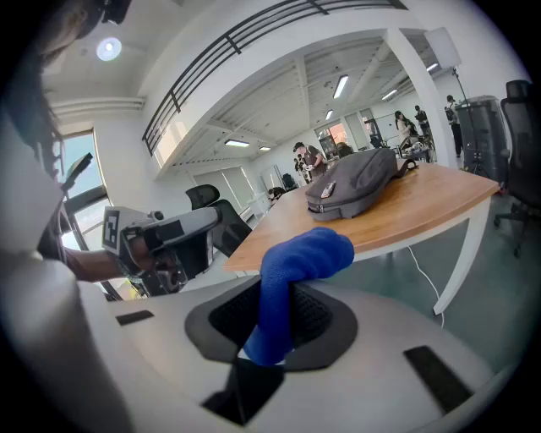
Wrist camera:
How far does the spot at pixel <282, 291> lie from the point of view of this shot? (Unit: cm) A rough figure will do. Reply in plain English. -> About 9 centimetres from the camera.
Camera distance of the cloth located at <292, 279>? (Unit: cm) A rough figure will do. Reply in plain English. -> 9 centimetres from the camera.
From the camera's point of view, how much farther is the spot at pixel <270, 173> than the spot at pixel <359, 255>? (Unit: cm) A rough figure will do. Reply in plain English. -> Around 553 centimetres, I think.
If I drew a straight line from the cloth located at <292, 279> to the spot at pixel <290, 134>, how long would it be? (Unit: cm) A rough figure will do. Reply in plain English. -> I'd say 620 centimetres.
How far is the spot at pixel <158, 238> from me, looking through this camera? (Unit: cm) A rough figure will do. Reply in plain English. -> Around 12 centimetres.
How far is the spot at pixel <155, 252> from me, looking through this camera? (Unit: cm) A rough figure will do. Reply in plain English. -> Roughly 13 centimetres.
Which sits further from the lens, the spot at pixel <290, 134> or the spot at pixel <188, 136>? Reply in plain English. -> It's the spot at pixel <290, 134>.
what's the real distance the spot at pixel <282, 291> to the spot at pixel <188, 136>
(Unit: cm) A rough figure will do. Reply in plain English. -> Straight line: 290 centimetres.
